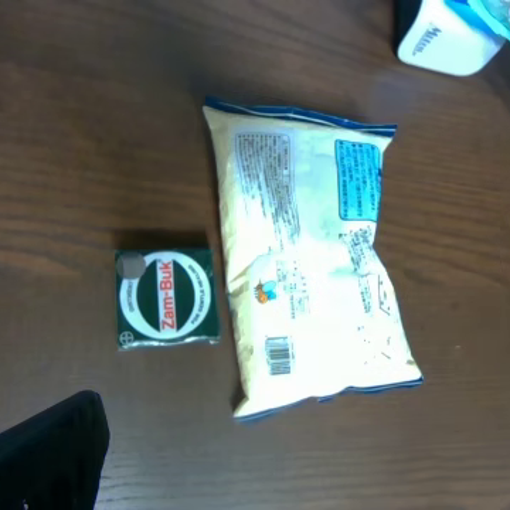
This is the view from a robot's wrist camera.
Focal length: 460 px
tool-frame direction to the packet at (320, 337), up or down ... down
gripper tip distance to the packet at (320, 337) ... 209 millimeters
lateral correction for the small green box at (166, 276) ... left
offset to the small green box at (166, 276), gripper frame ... 100 millimeters left; 70 millimeters down; 188 millimeters forward
